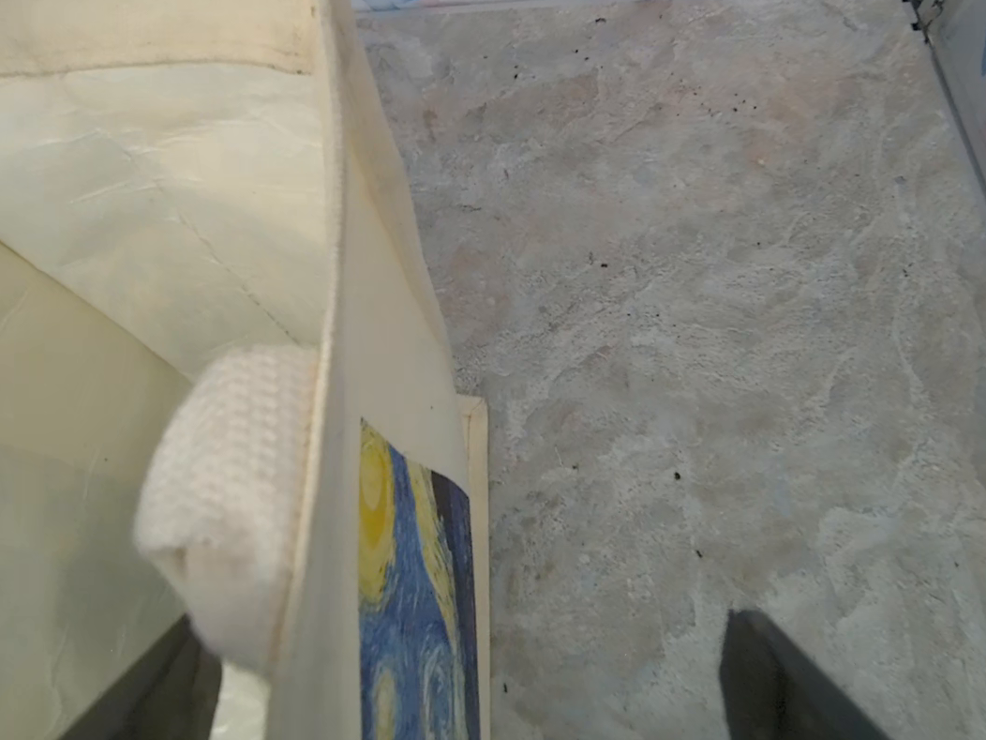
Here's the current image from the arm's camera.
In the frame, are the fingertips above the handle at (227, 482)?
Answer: No
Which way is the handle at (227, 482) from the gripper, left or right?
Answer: Left
